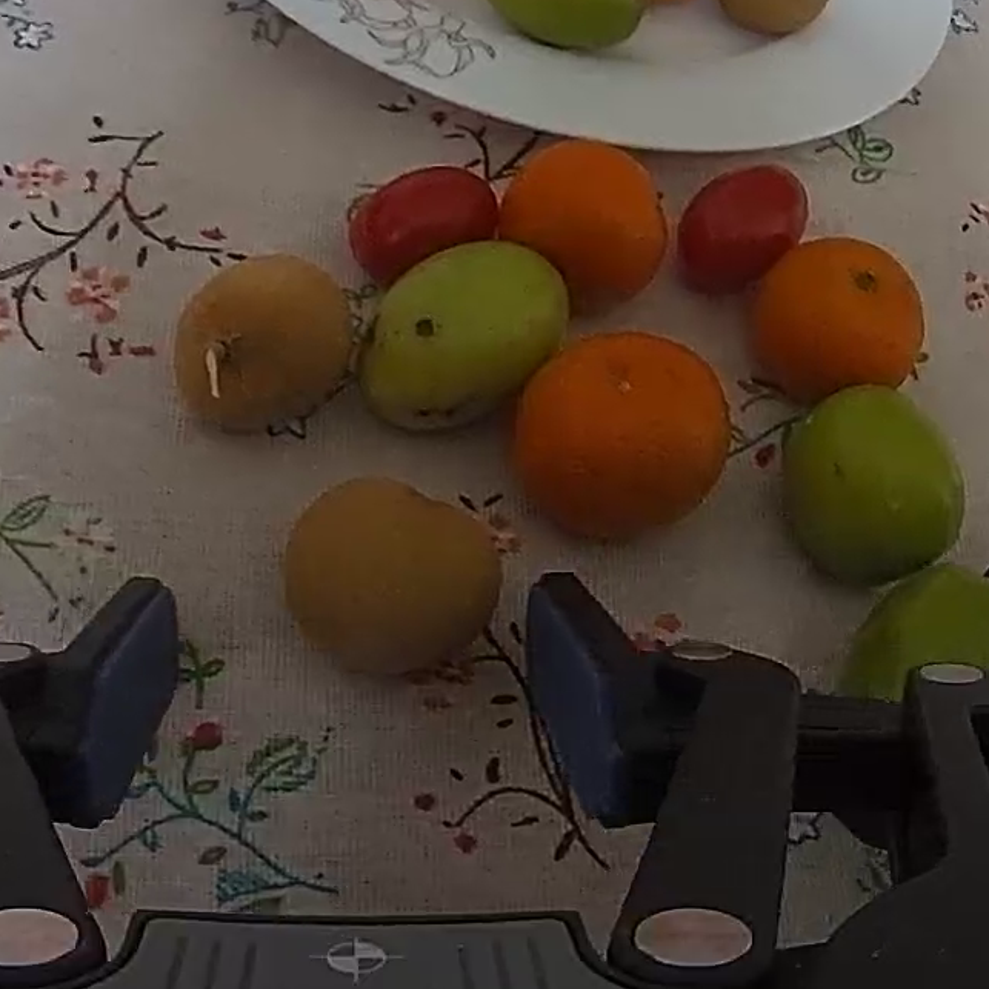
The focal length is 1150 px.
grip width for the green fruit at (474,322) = 2.5 centimeters
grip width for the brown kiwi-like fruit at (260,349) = 2.9 centimeters
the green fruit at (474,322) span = 3.6 centimeters
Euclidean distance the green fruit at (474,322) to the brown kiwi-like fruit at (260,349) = 3.3 centimeters
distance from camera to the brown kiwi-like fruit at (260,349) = 17.4 centimeters
